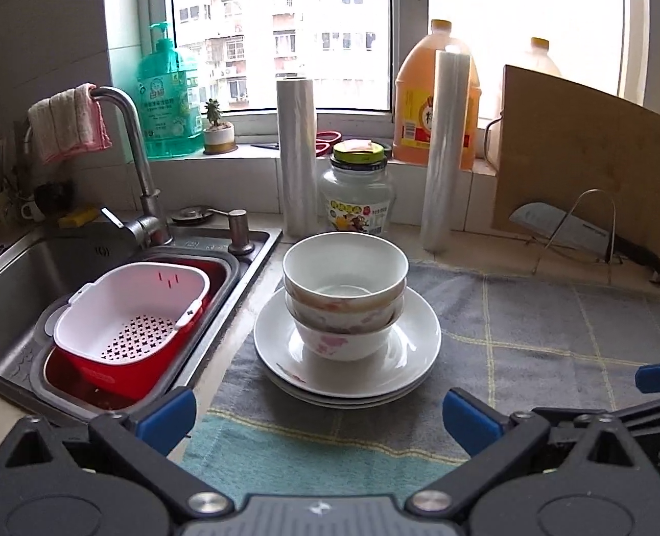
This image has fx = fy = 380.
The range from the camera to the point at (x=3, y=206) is 0.71m.
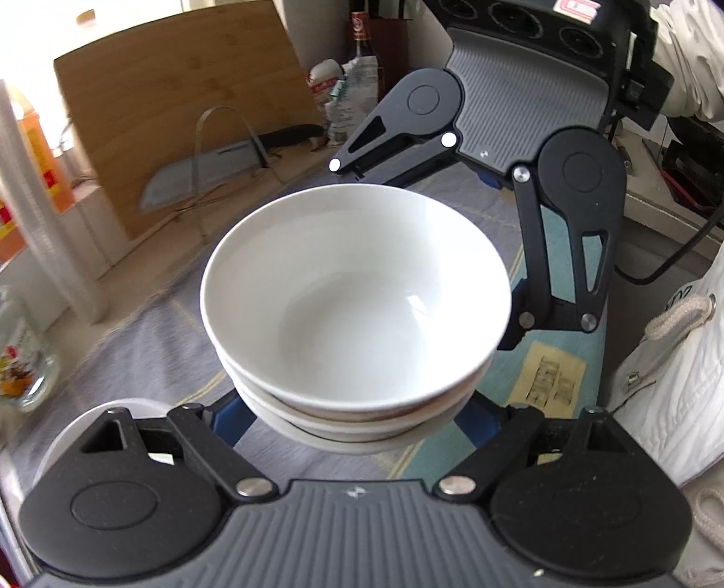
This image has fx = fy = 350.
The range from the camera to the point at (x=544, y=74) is 0.11m.
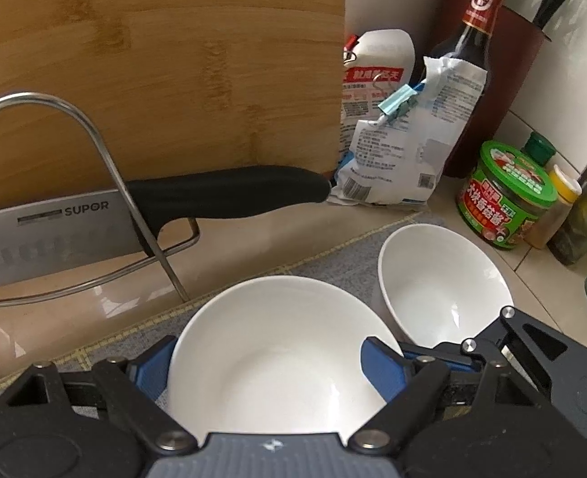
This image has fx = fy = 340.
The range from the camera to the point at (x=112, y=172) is 0.12m.
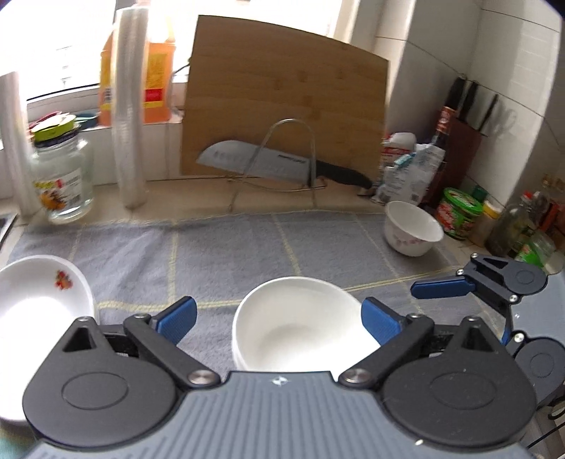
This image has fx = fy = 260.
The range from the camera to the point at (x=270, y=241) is 0.36m.
